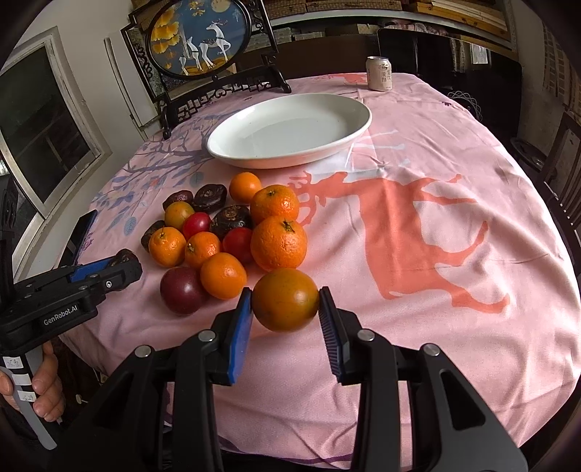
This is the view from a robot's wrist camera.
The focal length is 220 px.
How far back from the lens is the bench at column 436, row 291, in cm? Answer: ~13.5 cm
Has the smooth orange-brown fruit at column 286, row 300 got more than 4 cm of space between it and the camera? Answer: Yes
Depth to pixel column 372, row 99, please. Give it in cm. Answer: ~36.5 cm
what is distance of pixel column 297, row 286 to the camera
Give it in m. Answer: ~0.107 m
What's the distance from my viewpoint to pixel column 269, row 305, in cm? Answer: ~10.4 cm
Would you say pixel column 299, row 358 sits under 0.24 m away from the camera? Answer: Yes
